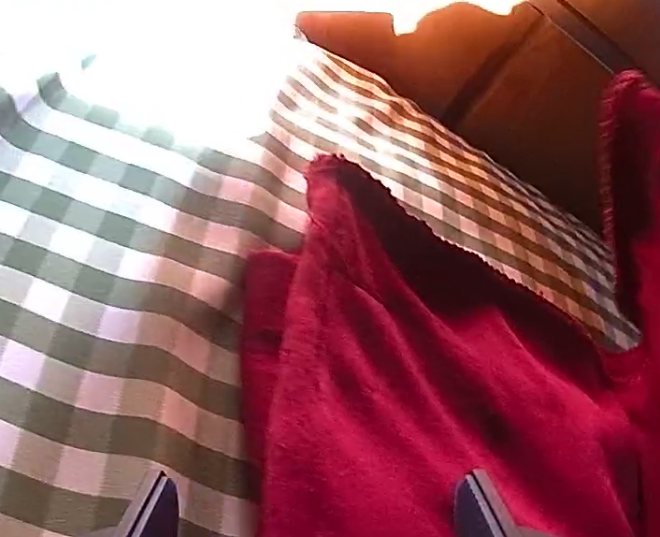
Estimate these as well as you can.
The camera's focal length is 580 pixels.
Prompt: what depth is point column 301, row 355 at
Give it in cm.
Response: Estimated at 20.3 centimeters.

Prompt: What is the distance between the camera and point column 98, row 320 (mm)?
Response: Roughly 203 millimeters.

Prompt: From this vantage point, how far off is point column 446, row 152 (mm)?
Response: It's about 450 millimeters away.

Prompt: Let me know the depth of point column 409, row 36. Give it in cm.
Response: Maybe 49.5 centimeters.

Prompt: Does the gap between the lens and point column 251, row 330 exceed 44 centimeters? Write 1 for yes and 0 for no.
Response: 0

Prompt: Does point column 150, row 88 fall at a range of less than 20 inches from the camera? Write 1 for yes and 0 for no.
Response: 1

